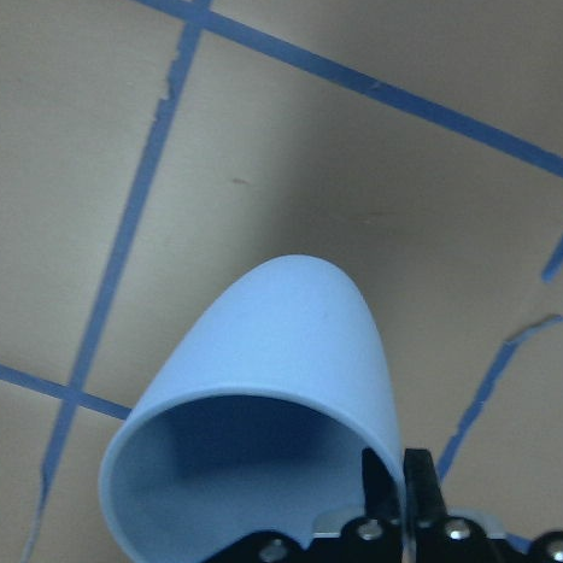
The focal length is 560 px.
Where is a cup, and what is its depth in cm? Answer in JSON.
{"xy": [242, 440], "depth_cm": 19.3}
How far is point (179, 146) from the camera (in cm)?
30.5
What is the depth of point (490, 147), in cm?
30.9
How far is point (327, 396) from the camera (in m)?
0.131
